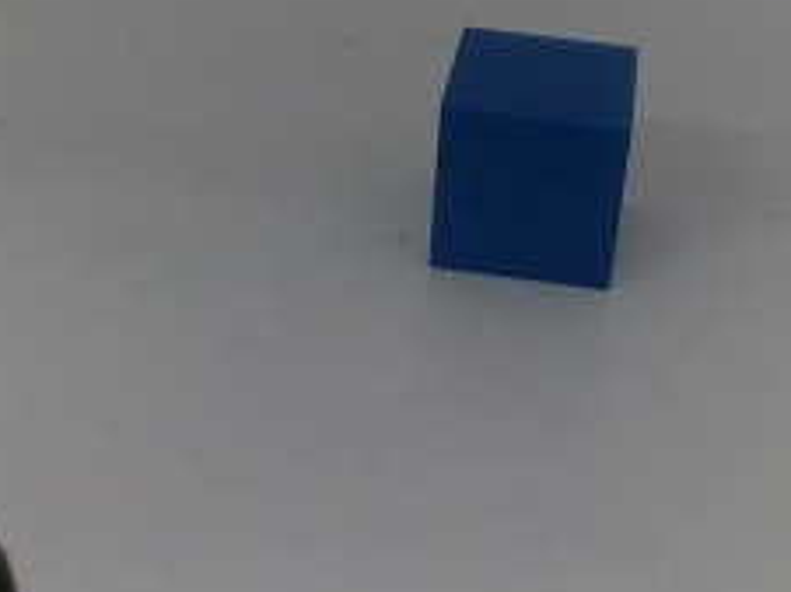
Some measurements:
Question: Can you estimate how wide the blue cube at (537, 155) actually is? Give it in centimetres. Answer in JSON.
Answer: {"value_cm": 5.1}

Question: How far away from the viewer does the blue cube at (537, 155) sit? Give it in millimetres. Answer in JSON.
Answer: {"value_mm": 421}

